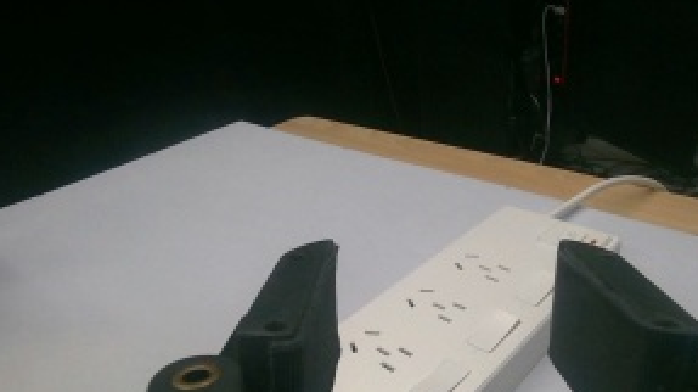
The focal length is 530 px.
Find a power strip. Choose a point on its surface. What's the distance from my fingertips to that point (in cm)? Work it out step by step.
Where the fingertips would meet: at (430, 279), depth ≈ 11.2 cm
Power strip: at (443, 342), depth ≈ 26.4 cm
Ahead = object depth - fingertip depth = 26.4 - 11.2 = 15.2 cm
Right of the fingertips ≈ 1.9 cm
Down from the fingertips ≈ 4.0 cm
Straight-line distance = sqrt(ahead^2 + right^2 + down^2) = sqrt(15.2^2 + 1.9^2 + 4.0^2) = 15.8 cm
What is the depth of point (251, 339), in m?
0.071
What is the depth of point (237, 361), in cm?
7.2
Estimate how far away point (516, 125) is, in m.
1.850
